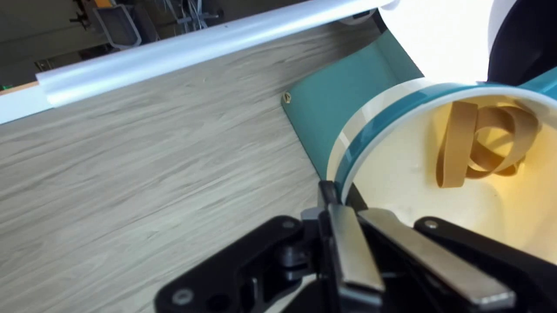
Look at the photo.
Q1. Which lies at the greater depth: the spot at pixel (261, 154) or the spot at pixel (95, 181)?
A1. spot at pixel (261, 154)

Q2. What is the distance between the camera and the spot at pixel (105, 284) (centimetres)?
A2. 112.6

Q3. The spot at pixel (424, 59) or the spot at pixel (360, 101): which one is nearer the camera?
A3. spot at pixel (424, 59)

